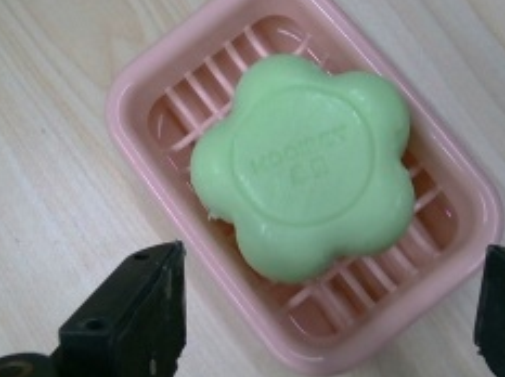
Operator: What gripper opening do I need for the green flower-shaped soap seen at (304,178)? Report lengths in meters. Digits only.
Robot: 0.057
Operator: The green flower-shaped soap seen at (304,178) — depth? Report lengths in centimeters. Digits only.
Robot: 12.5
